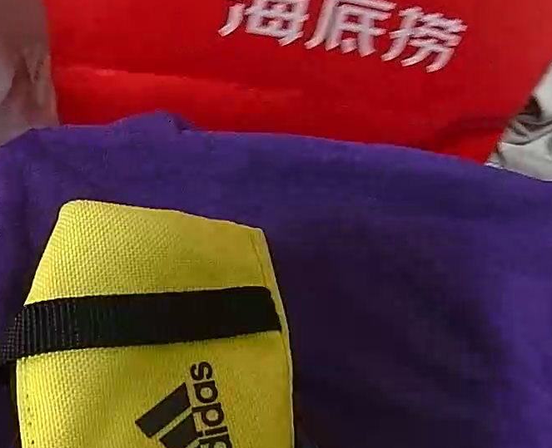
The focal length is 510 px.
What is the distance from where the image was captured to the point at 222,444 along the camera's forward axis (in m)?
0.091

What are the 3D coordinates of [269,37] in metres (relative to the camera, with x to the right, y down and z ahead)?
(0.000, -0.071, 0.187)

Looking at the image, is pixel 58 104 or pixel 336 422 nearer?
pixel 336 422

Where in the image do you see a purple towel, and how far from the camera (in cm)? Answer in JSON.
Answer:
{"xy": [432, 297], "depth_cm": 22.3}

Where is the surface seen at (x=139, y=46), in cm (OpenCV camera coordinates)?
(-5.0, -7.0, 18.5)

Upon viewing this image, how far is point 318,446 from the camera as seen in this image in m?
0.098

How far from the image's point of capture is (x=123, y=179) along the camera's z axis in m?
0.188

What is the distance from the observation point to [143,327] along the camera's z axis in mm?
97

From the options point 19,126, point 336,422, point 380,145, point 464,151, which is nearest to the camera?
point 336,422

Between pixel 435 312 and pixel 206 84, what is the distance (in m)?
0.138

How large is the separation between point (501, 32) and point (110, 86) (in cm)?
16.7

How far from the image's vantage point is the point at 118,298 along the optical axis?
97 millimetres

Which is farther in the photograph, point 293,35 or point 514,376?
point 514,376

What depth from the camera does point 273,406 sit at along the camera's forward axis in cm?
10.1

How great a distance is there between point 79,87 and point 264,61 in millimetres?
76

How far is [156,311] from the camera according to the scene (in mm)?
100

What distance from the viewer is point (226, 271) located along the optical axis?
113 millimetres

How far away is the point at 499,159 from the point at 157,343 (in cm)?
29.0
